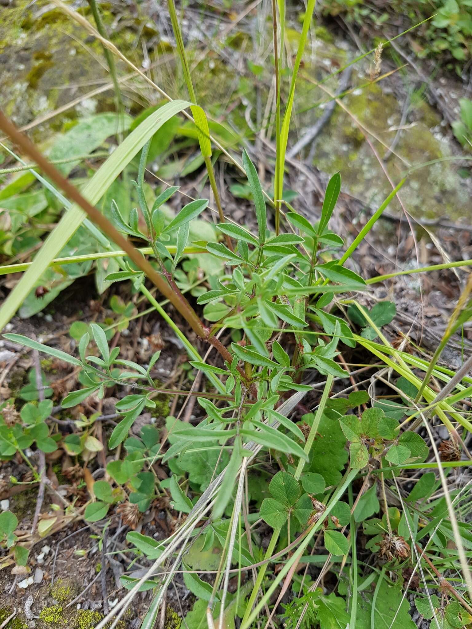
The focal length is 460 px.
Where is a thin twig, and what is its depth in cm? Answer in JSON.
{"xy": [41, 453], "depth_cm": 18.0}
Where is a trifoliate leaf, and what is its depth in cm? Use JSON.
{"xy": [284, 489], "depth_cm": 14.5}
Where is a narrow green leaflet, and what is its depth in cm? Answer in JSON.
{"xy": [256, 195], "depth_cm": 13.7}
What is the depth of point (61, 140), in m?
0.23
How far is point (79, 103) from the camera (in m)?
0.25
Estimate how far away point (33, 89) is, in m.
0.25
